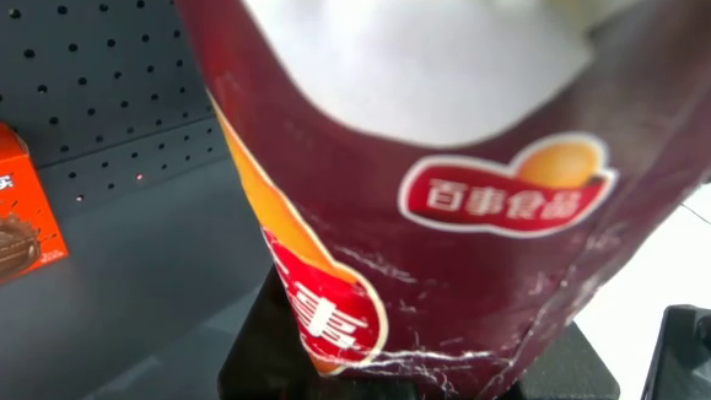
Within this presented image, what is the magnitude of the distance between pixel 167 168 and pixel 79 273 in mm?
119

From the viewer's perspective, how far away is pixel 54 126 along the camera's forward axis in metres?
0.28

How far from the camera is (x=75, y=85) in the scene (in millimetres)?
279

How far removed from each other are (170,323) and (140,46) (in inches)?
7.92

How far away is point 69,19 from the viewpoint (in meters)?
0.26

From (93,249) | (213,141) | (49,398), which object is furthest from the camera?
(213,141)

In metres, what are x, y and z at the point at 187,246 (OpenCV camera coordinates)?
(-0.138, 0.038, 0.333)

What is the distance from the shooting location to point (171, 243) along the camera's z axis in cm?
33.0

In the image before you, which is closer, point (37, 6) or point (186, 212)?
point (37, 6)

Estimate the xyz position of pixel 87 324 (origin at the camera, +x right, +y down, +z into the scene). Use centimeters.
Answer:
(-17.7, 8.2, 26.6)

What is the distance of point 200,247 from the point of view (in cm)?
33.5

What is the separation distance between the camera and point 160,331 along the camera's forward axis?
275 millimetres

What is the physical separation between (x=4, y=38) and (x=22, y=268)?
147mm

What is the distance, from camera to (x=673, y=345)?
462mm

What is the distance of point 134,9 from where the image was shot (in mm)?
282

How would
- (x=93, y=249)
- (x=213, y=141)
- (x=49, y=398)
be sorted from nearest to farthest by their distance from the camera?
(x=49, y=398) < (x=93, y=249) < (x=213, y=141)

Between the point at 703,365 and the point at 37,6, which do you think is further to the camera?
the point at 703,365

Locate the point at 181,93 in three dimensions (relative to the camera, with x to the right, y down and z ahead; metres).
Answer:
(-0.146, -0.089, 0.343)

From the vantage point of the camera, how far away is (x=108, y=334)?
264 millimetres

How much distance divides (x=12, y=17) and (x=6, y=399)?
0.712 ft

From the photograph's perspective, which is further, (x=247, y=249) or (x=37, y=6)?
(x=247, y=249)

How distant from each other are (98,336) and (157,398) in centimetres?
5.9

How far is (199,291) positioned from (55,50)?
0.608 ft
